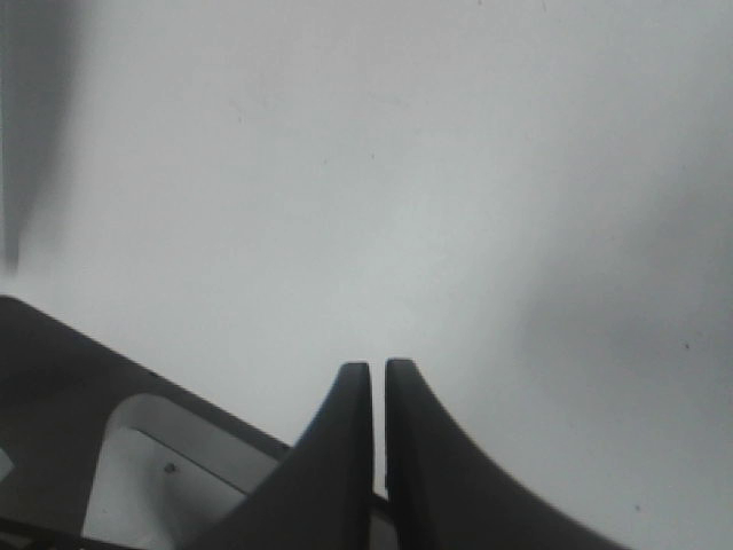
Euclidean distance the surface at (296,110) to the surface at (664,218) - 5.5 inches
Euclidean distance the surface at (521,187) to the surface at (353,260) - 2.8 inches
Euclidean distance the surface at (639,149) to the surface at (359,201) - 3.9 inches
estimated depth of the surface at (521,187) - 7.7 inches
closest to lens, the surface at (664,218) or the surface at (296,110) - The surface at (664,218)
closer to camera (the surface at (359,201) vs the surface at (639,149)) - The surface at (639,149)
the surface at (661,281) depth estimate - 7.1 inches
